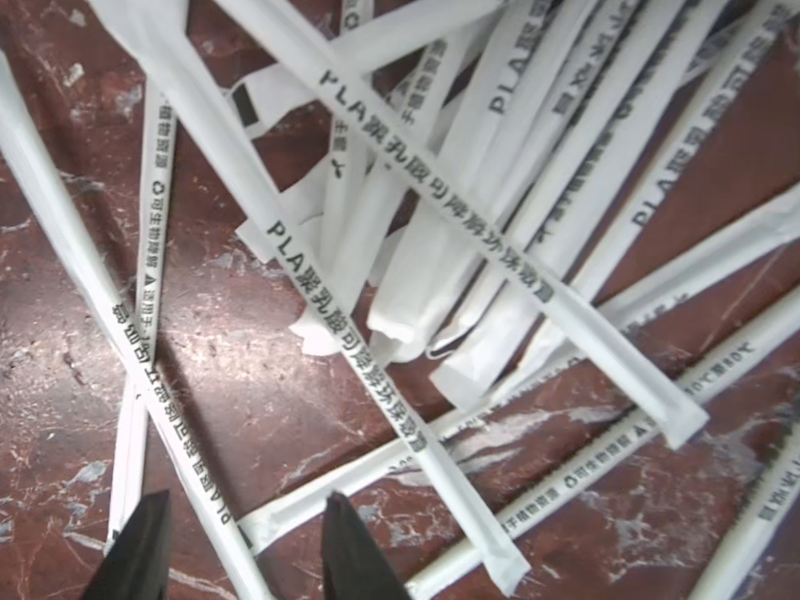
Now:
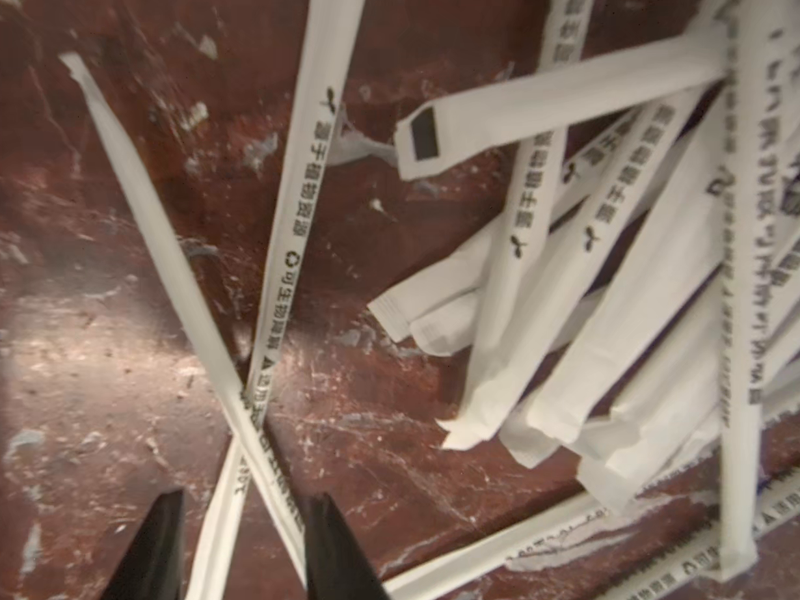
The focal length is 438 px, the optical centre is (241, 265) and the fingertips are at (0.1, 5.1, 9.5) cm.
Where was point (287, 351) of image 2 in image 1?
[172, 273]
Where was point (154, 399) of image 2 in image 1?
[67, 318]
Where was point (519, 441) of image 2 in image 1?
[376, 349]
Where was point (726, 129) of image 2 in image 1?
[502, 55]
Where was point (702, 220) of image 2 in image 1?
[492, 134]
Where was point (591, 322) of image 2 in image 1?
[409, 231]
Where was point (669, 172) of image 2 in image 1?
[465, 96]
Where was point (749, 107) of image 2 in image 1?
[516, 34]
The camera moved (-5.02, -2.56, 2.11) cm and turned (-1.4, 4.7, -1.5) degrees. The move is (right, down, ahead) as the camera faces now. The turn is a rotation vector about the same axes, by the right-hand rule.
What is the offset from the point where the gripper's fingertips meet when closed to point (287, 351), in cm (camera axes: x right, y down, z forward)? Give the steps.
In image 1: (172, 273)
Lens distortion: small
Without the rotation = (172, 273) rotated by (1.4, -4.7, 1.5) degrees = (135, 260)
Disparity in x = 135 - 287 = -152 px
Pixels from centre = 135 - 241 = -106 px
Depth = (focal length * move right - pixels from centre * move ahead) / disparity = (438 * (-5.02) - (-106) * 2.11) / (-152) = (-2198.76 - (-223.66)) / (-152) = -1975.1 / (-152) = 13.0 cm
Right of the camera ≈ 1.4 cm
Down from the camera ≈ 2.4 cm
Offset = (right, down, depth) - fingertips = (1.4, 2.4, 13.0) - (0.1, 5.1, 9.5) = (1.3, -2.7, 3.5) cm
Between the fingers? no
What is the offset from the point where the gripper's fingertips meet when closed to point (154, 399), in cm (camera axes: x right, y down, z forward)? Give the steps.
In image 1: (67, 318)
Lens distortion: small
Without the rotation = (67, 318) rotated by (1.4, -4.7, 1.5) degrees = (23, 304)
Disparity in x = 23 - 154 = -131 px
Pixels from centre = 23 - 241 = -218 px
Depth = (focal length * move right - pixels from centre * move ahead) / disparity = (438 * (-5.02) - (-218) * 2.11) / (-131) = (-2198.76 - (-459.98)) / (-131) = -1738.78 / (-131) = 13.3 cm
Right of the camera ≈ -2.6 cm
Down from the camera ≈ 3.8 cm
Offset = (right, down, depth) - fingertips = (-2.6, 3.8, 13.3) - (0.1, 5.1, 9.5) = (-2.7, -1.3, 3.8) cm
Between the fingers? no
